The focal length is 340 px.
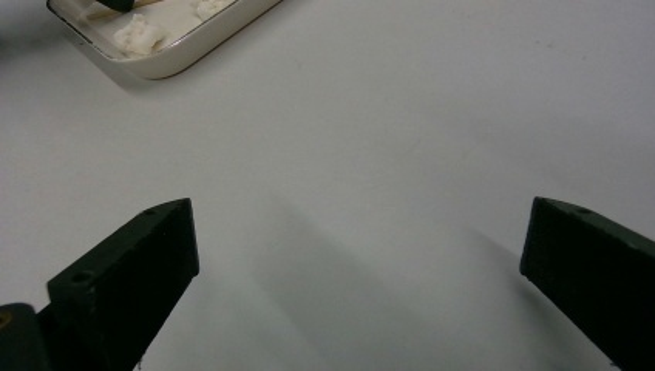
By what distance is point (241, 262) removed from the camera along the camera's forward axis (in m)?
0.12

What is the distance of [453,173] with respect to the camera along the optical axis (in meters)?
0.12

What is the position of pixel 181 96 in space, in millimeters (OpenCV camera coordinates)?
(-77, -47, 176)

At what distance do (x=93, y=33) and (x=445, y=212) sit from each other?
0.26 m

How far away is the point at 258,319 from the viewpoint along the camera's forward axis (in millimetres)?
107

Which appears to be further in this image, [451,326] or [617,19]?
[617,19]

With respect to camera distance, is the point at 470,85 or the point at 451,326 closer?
the point at 451,326

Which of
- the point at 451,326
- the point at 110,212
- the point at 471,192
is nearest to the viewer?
the point at 451,326

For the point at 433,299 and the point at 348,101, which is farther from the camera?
the point at 348,101

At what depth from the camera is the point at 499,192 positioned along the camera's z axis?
4.57 inches

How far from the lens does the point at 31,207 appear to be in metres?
0.15

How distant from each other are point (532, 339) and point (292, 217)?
0.08 meters

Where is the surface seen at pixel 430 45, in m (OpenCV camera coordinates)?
(0.051, -0.068, 0.164)

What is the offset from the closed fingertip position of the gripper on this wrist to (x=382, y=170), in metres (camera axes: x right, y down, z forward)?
(0.012, -0.012, 0.017)

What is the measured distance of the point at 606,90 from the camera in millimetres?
132

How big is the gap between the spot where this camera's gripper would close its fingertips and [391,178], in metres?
0.02

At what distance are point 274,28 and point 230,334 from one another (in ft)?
0.54

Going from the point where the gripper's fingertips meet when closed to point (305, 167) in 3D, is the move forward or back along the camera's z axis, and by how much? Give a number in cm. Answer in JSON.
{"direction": "forward", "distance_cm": 2.4}

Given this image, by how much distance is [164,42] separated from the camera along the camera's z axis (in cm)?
20.3

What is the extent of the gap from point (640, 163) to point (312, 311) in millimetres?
121

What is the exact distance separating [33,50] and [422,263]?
29.3 cm

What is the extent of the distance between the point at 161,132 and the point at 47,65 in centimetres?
12.7

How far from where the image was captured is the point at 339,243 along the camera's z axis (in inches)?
4.58

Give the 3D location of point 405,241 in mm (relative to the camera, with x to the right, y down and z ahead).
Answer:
(26, 19, 112)

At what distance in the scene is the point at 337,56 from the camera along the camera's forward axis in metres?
0.17

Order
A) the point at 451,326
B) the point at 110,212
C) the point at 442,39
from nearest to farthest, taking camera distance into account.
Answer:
the point at 451,326 < the point at 110,212 < the point at 442,39

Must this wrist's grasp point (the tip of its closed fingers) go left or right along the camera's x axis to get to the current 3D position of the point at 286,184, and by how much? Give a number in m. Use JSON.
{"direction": "left", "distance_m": 0.025}
